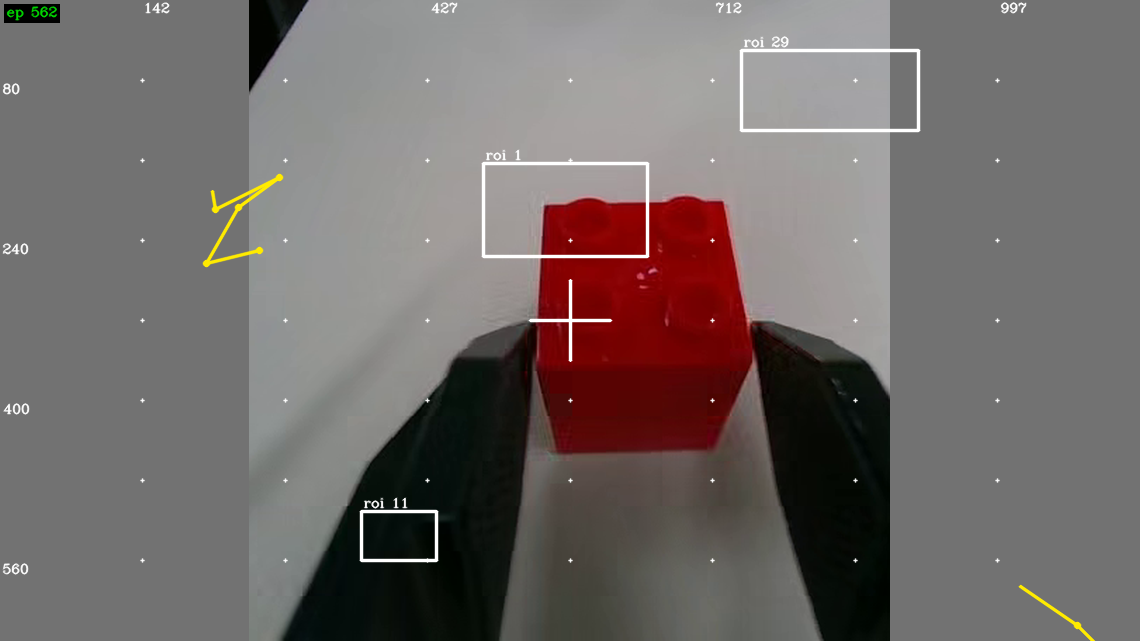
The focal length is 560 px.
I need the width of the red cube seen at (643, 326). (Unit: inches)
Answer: 1.3in
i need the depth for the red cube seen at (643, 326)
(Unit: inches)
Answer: 3.4in
